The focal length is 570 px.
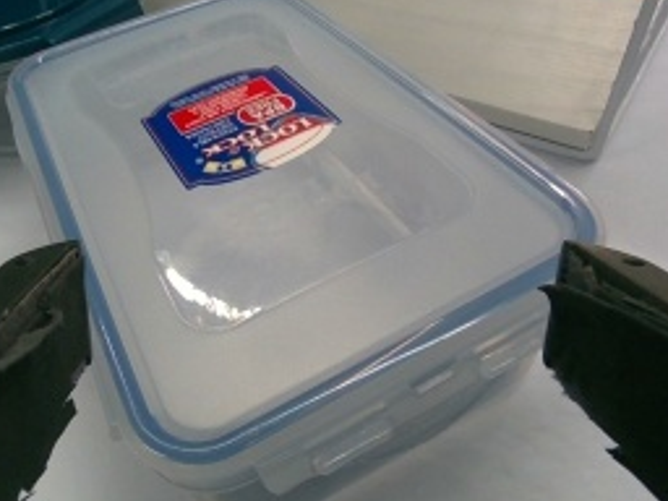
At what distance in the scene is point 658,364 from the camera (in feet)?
0.253

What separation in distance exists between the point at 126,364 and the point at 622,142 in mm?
235

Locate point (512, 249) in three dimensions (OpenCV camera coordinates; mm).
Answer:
(43, 0, 145)

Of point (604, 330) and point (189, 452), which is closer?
point (604, 330)

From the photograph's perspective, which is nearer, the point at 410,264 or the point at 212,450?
the point at 212,450

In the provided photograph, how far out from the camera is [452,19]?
1.048ft

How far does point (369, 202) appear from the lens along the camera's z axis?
0.156 meters

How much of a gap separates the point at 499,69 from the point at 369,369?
210 millimetres

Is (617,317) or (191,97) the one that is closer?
(617,317)

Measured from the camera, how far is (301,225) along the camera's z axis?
152mm

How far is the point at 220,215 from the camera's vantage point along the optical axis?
155 millimetres

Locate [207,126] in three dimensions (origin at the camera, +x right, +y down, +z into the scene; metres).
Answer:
(-0.041, -0.040, 0.179)

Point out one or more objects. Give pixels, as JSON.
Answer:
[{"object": "clear box", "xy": [277, 249]}]

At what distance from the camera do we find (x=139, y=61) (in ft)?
0.685

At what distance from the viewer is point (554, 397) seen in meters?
0.189

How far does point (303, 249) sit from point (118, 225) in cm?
5.3

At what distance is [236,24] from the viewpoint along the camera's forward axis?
22.4cm

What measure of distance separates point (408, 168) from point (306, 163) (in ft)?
0.096
